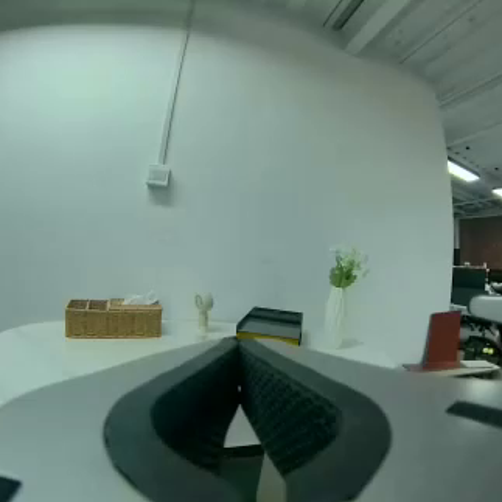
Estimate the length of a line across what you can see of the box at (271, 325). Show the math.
True span ≈ 22.0 cm
Endpoints: (240, 321), (302, 329)
Apparent span = √((302 - 240)² + (329 - 321)²) = 63 px
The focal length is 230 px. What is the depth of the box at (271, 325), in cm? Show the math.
Distance = focal length × true span / apparent span = 230 × 22.0 / 63 = 80.3 cm
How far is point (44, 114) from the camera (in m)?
0.90
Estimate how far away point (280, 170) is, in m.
1.10
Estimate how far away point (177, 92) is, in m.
1.05
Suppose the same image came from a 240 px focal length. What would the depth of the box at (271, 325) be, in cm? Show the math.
Distance = focal length × true span / apparent span = 240 × 22.0 / 63 = 83.8 cm
